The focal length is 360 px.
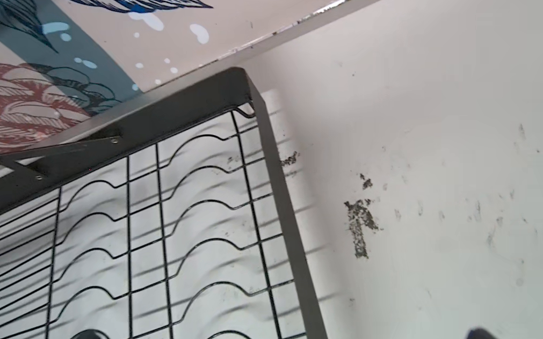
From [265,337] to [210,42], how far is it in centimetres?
32.9

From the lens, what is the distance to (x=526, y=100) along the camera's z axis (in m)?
0.291

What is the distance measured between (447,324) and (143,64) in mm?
424

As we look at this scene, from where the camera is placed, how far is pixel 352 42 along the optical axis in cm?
37.8

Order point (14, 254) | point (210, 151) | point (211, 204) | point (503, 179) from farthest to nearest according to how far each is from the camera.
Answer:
point (14, 254), point (210, 151), point (211, 204), point (503, 179)

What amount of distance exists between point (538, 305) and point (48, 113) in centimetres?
57.6

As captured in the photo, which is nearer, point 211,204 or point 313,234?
point 313,234

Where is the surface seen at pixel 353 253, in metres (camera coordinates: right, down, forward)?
(0.067, 0.063, 0.298)

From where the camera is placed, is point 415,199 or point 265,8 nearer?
point 415,199

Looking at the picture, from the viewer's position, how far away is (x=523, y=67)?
0.987 ft

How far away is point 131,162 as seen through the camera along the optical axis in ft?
1.293

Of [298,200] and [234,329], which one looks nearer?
[234,329]

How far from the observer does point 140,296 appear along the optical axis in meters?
0.332

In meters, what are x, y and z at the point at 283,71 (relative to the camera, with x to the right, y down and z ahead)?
(0.015, -0.104, 0.397)

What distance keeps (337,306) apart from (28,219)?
1.160ft

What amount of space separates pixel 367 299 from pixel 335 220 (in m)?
0.063

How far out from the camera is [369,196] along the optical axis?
1.018 feet

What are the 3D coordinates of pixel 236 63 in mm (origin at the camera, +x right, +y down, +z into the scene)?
(-44, -128, 456)

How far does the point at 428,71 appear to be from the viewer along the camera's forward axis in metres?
0.333

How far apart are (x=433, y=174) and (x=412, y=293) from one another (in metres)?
0.091

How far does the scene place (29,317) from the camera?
1.213 ft

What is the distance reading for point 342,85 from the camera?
362mm

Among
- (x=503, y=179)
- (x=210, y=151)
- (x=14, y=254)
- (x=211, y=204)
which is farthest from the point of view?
(x=14, y=254)
